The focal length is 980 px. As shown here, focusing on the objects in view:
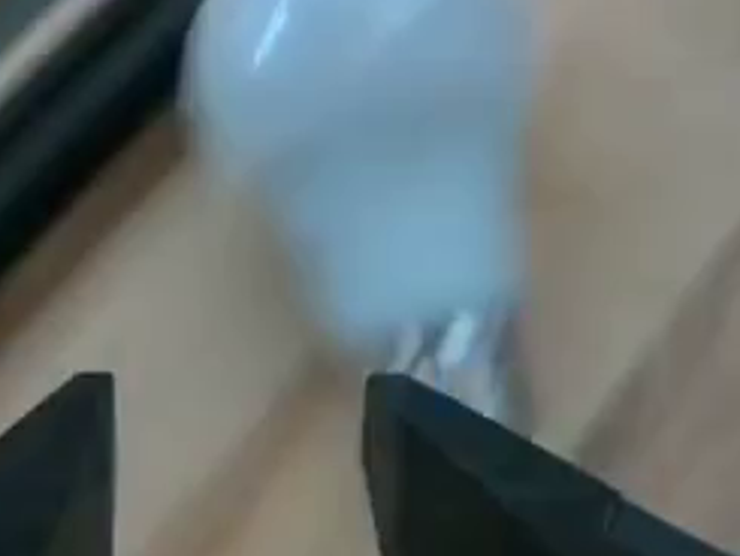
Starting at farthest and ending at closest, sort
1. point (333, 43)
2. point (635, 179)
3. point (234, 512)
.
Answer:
point (635, 179) → point (234, 512) → point (333, 43)

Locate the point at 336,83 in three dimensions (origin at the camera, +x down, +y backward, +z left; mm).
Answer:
(-30, -152, 5)

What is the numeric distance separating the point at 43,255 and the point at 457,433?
12.9 cm

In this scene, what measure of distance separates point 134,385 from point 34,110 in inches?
2.41

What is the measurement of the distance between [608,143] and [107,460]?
0.468 feet

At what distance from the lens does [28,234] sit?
188 millimetres

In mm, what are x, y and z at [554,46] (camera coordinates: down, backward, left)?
(-48, -215, -37)

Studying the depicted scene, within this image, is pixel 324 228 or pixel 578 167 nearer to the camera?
pixel 324 228

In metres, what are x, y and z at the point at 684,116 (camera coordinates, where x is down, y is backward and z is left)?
(-0.032, -0.207, -0.059)

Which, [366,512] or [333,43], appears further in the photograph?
[366,512]

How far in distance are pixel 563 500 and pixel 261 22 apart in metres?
0.100

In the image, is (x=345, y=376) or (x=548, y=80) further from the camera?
(x=548, y=80)

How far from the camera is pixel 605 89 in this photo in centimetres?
21.0

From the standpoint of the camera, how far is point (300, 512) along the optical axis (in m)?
0.173

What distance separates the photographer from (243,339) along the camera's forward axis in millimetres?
187

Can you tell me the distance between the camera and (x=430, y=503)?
8.8cm

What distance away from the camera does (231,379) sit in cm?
18.4

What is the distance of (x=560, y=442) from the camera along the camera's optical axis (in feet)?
0.588

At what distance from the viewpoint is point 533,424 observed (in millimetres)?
180

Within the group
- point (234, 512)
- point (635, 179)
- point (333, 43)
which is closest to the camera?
point (333, 43)

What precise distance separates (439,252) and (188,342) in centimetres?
5.3

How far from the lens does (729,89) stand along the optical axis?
210 millimetres

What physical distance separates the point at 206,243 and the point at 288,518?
2.24 inches
